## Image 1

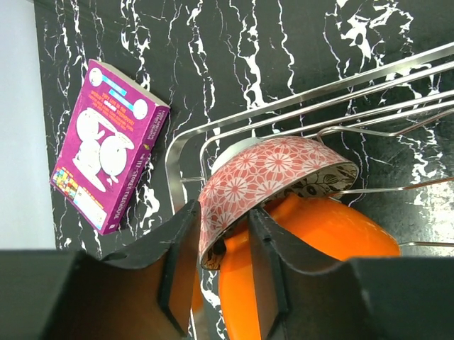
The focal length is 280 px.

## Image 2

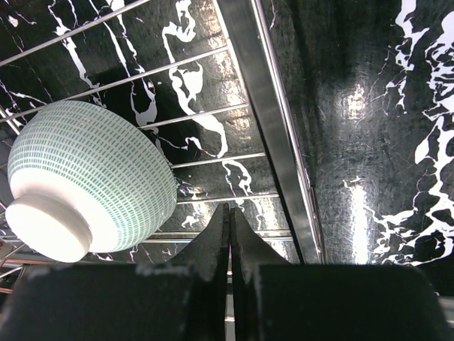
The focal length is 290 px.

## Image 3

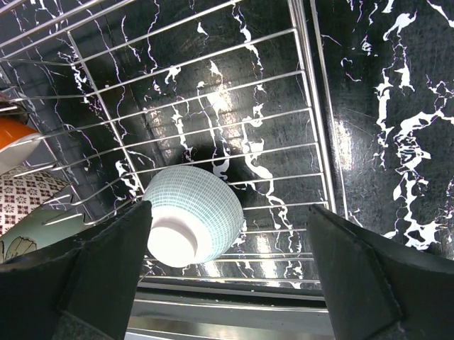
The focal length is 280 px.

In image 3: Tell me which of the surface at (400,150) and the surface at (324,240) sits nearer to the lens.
the surface at (324,240)
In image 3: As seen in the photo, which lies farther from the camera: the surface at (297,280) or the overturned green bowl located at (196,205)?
the surface at (297,280)
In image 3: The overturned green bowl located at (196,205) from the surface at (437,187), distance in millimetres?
218 millimeters
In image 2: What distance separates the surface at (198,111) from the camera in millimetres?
191 millimeters
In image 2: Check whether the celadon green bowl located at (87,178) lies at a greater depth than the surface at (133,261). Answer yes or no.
no
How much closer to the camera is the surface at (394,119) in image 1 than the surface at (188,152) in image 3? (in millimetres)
84 millimeters
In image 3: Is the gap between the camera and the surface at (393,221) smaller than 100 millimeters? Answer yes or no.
no
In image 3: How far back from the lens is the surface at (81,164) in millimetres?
363 millimeters
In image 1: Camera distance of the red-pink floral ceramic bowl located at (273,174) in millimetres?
145 millimeters
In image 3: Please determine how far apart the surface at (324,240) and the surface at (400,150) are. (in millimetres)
168 millimeters
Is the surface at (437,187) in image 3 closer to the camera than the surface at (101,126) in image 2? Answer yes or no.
no
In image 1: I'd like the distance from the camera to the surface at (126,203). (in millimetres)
374 millimeters
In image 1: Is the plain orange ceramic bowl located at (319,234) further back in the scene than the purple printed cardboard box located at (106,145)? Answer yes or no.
no
